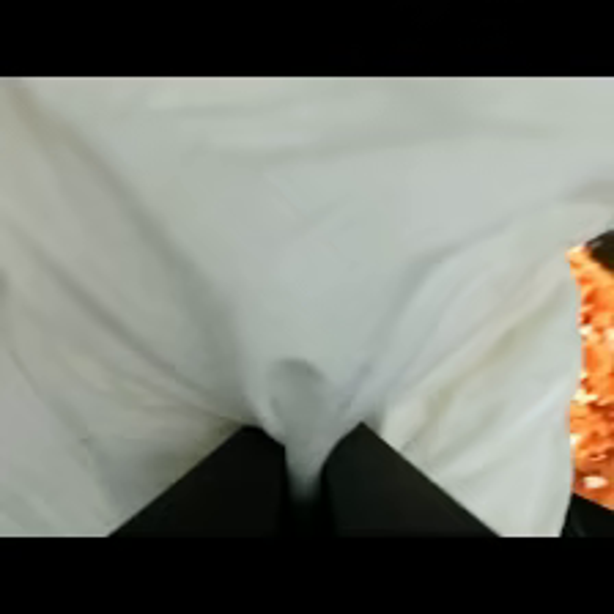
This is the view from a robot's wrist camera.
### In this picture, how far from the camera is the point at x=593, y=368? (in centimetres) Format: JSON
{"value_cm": 27.6}

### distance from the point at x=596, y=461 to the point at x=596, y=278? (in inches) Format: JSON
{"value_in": 3.3}

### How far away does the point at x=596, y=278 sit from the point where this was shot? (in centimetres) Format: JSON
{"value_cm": 26.6}

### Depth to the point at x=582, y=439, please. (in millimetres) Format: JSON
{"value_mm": 285}

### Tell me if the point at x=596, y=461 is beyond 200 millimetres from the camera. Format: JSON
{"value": true}

